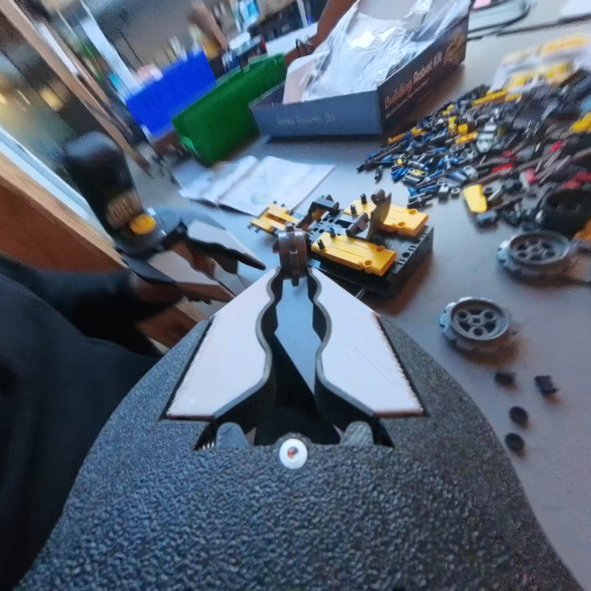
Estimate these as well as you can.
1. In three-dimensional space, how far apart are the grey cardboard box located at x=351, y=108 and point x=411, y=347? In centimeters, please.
I'd say 40.1 cm.
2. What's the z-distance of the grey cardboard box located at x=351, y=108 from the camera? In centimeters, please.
Depth: 35.9 cm.
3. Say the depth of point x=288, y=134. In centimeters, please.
Estimated at 49.2 cm.
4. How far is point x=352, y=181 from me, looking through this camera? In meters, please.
Roughly 0.330 m.
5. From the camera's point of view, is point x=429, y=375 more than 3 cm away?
Yes
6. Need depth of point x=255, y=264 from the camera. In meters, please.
About 0.256 m from the camera.
